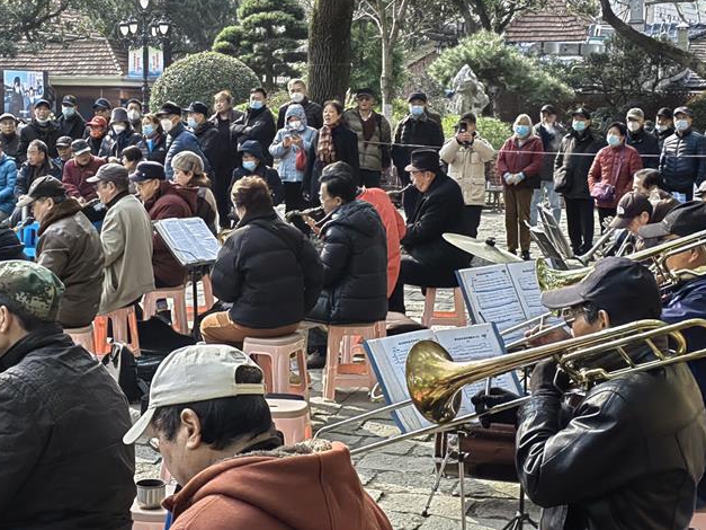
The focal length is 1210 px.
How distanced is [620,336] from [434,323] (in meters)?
6.42

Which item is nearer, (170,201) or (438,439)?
(438,439)

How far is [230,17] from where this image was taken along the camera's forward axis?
50038 millimetres

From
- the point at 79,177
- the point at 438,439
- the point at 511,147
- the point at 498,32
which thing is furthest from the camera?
the point at 498,32

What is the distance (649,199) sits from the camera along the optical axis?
8.65 m

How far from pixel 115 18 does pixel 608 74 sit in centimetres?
1643

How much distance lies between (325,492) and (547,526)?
50.4 inches

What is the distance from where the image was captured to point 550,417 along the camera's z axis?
368 centimetres

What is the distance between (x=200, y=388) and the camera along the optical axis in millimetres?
2772

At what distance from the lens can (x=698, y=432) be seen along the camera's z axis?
3.61 meters

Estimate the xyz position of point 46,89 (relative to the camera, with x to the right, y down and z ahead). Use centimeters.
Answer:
(-877, -502, 3448)

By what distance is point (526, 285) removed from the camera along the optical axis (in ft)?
21.1

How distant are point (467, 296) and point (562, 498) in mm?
2794

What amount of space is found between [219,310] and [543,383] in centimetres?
482

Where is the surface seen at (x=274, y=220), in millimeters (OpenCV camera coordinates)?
(-502, -283, 7688)

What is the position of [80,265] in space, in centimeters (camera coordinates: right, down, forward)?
(-177, 0, 783)

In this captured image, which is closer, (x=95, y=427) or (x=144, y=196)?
(x=95, y=427)

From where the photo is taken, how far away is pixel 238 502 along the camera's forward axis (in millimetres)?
2434

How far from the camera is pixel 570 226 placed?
15.0 meters

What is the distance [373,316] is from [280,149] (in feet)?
21.2

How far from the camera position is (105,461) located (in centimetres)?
371

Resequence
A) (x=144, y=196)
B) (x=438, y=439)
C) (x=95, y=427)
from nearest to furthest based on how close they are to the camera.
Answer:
(x=95, y=427), (x=438, y=439), (x=144, y=196)

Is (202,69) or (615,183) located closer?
(615,183)
